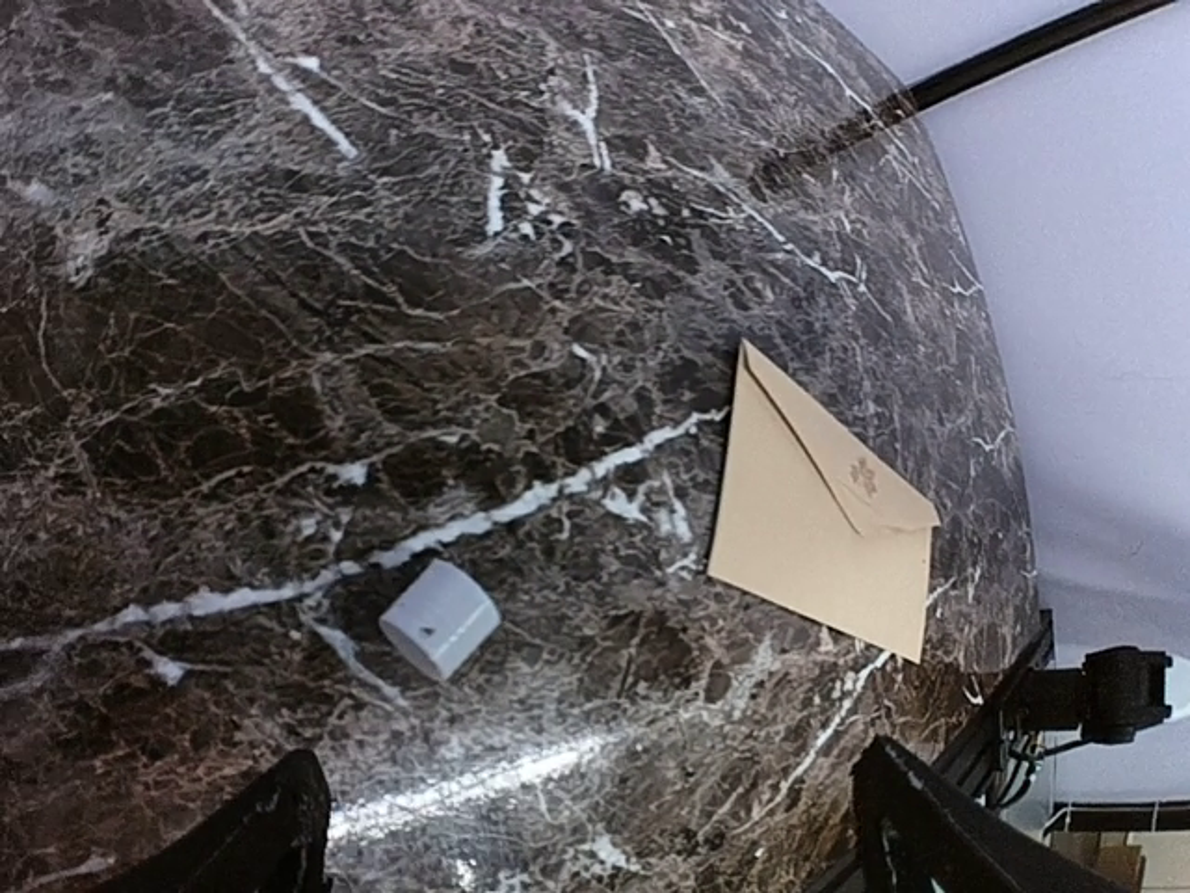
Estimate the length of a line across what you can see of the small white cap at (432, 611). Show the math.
Physical span: about 2.2 cm
Edge pixels: (408, 588), (472, 651)
Apparent span = sqrt((472 - 408)^2 + (651 - 588)^2) = 90 px
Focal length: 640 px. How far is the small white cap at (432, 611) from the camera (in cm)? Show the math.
Depth = focal length * physical span / apparent span = 640 * 2.2 / 90 = 15.6 cm
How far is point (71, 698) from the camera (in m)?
0.107
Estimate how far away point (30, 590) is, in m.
0.106
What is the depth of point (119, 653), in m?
0.117
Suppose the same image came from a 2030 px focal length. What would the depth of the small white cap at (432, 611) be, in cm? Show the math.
Depth = focal length * physical span / apparent span = 2030 * 2.2 / 90 = 49.6 cm
